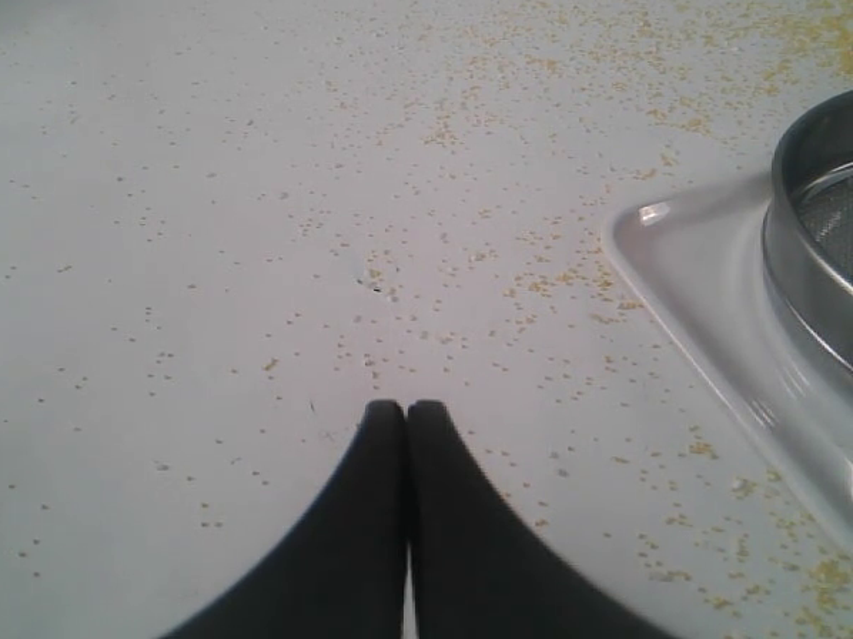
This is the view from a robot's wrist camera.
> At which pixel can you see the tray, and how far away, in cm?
<698, 283>, 31.4 cm
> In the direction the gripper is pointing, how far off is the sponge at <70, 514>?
Not visible.
